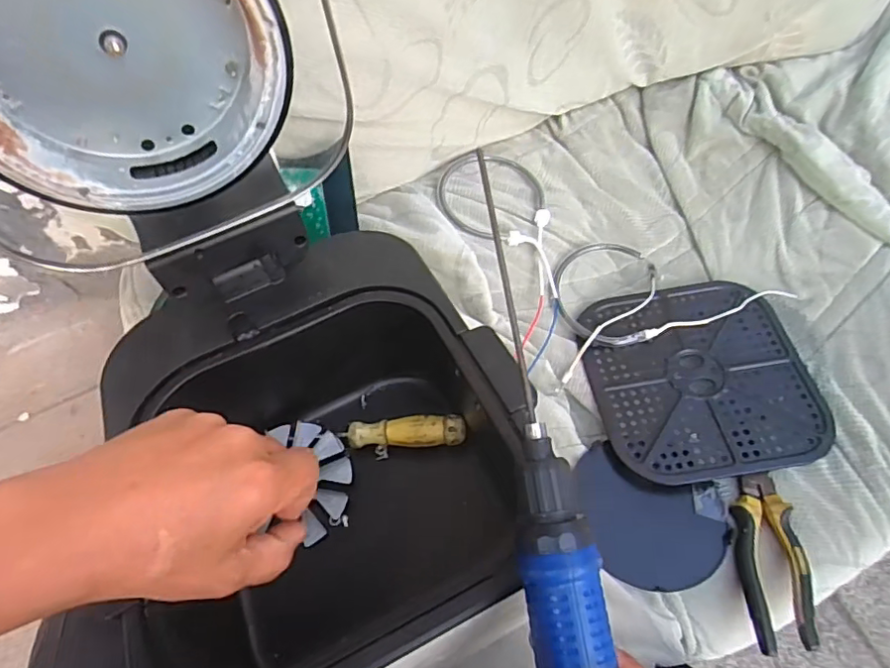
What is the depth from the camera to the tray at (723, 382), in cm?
59.0
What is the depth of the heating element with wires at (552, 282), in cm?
64.3
